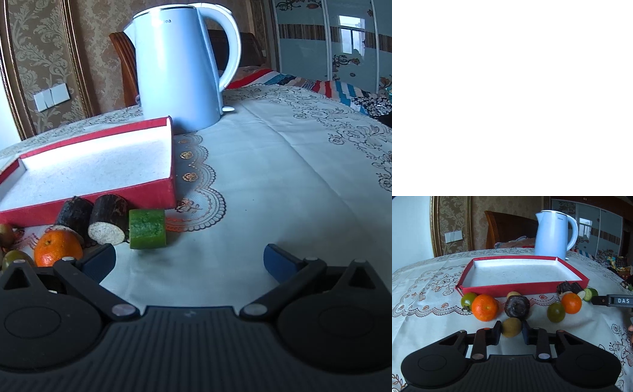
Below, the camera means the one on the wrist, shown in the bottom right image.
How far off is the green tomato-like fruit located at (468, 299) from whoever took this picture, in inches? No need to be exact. 7 inches
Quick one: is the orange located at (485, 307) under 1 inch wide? no
